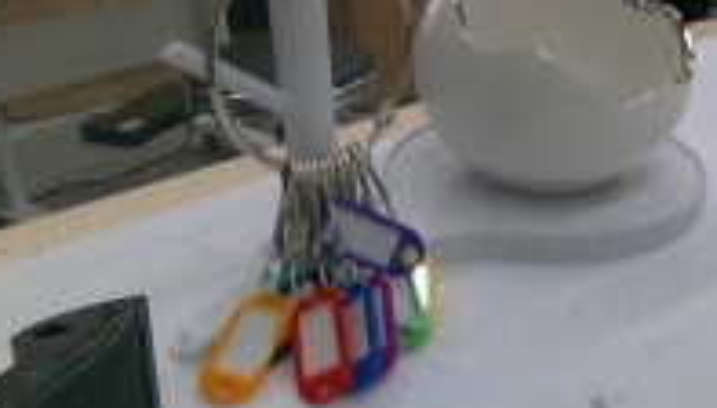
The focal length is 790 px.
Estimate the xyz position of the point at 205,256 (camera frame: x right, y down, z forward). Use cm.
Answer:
(-7.0, 2.6, 38.3)

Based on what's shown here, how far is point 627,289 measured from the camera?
1.092 ft

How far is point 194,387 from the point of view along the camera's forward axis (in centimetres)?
29.3

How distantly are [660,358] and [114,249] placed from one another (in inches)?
10.07

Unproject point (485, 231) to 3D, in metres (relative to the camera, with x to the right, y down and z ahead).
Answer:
(0.059, 0.013, 0.359)

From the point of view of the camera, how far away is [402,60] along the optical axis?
227.4cm

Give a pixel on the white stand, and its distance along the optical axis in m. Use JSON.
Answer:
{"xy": [292, 16], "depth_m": 0.291}

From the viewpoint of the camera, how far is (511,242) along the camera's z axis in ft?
1.173

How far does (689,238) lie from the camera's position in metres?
0.369

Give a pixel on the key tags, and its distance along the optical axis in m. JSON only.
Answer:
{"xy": [325, 329], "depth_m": 0.292}

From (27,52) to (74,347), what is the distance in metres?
1.886

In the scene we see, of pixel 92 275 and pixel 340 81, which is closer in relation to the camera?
pixel 92 275

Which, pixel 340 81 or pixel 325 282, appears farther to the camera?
pixel 340 81

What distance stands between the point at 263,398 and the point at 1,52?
1.696 meters

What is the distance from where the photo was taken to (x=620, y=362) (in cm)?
28.8

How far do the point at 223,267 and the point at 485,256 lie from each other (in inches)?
4.74

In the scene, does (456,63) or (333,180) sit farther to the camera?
(456,63)

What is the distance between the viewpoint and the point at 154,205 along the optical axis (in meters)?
0.473

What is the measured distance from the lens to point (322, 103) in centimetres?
31.0
